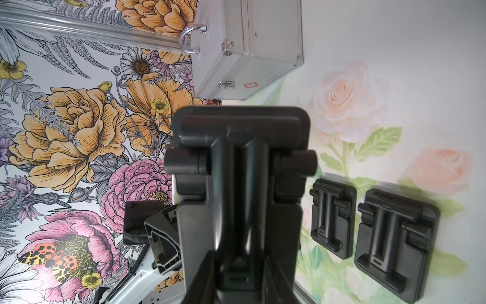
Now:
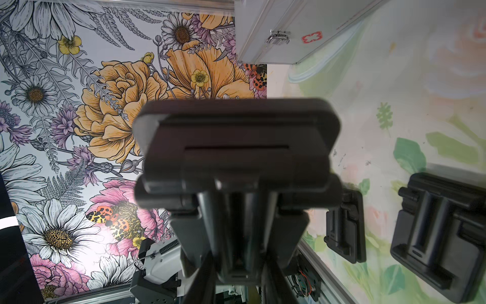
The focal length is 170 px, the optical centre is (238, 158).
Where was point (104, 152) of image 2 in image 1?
[49, 181]
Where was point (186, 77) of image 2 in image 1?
[146, 105]
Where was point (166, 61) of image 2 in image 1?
[125, 90]
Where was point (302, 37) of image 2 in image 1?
[244, 85]
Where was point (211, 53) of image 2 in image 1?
[171, 84]
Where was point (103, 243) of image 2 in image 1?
[41, 289]
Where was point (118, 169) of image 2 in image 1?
[65, 199]
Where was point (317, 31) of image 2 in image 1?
[254, 81]
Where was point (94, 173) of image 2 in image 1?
[33, 206]
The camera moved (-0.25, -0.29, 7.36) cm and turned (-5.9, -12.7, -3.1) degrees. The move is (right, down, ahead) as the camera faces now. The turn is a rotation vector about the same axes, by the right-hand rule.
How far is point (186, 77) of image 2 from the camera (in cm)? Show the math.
Match in image 1: (146, 105)
Lens distortion: small, but non-square pixels can throw off triangulation
Depth by eye ≈ 63.4 cm
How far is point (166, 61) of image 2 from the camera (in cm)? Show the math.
Match in image 1: (125, 90)
Lens distortion: small, but non-square pixels can throw off triangulation
Depth by eye ≈ 61.2 cm
